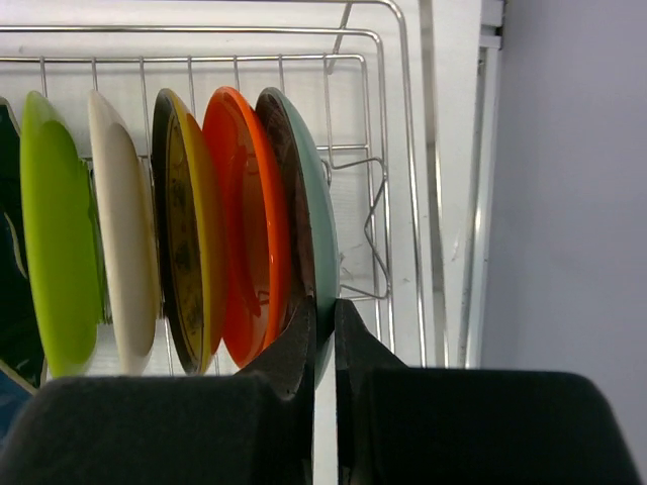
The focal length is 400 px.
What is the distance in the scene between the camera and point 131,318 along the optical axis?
163 millimetres

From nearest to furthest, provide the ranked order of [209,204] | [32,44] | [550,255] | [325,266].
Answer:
[325,266] < [209,204] < [32,44] < [550,255]

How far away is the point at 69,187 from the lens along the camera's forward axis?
0.553 feet

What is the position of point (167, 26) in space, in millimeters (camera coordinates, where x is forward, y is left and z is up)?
(257, 105, 143)

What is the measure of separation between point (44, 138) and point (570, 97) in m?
0.331

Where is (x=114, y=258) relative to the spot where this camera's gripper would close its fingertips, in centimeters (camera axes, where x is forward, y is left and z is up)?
(0.0, 7.8, 1.8)

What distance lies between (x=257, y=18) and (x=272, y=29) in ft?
0.121

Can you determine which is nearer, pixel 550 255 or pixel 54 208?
pixel 54 208

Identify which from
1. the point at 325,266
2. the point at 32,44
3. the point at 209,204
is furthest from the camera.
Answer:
the point at 32,44

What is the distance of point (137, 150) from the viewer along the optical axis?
0.911 feet

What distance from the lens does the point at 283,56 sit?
0.286m

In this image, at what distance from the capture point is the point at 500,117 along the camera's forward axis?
0.358 meters

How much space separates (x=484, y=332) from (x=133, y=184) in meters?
0.329

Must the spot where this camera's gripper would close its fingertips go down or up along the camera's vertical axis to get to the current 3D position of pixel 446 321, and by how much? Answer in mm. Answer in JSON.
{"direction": "down", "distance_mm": 40}

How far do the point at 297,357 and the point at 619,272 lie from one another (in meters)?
0.256

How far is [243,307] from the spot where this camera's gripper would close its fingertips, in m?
0.083

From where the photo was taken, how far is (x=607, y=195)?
0.264 metres

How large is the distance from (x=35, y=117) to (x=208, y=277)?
0.103m

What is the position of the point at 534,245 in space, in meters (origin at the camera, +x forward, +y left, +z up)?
(0.327, -0.170, 0.000)

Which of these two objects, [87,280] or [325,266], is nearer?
[325,266]

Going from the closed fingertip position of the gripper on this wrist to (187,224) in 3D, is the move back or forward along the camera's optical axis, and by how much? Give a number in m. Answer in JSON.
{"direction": "forward", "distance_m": 0.085}

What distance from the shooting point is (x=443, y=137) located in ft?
1.036

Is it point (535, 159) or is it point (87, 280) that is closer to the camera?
point (87, 280)

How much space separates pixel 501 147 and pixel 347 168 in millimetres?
156

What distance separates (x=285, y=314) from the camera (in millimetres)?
163

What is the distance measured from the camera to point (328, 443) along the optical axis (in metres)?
0.320

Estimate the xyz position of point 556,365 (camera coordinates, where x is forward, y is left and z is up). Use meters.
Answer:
(0.304, -0.176, -0.093)
